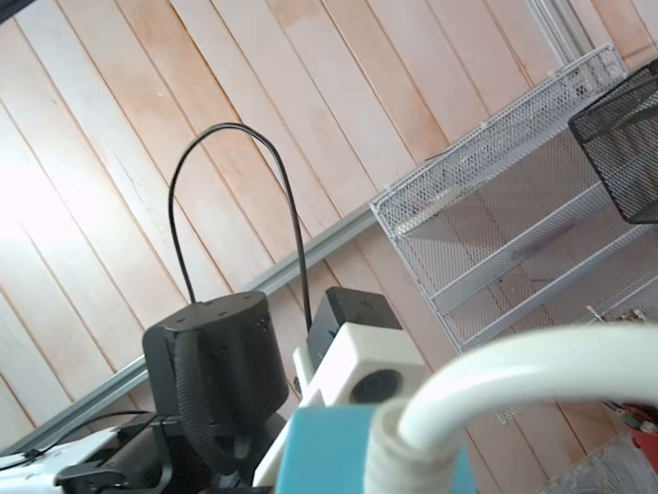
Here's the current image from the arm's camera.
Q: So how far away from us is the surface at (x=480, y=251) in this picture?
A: Maybe 24.0 inches.
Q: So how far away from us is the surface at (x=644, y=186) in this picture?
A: Maybe 19.3 inches.
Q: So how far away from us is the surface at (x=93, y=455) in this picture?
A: Maybe 11.0 inches.
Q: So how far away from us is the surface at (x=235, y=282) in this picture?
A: Maybe 26.5 inches.
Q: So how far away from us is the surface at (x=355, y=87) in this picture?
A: Maybe 25.3 inches.
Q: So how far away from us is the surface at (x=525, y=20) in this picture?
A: Maybe 24.3 inches.
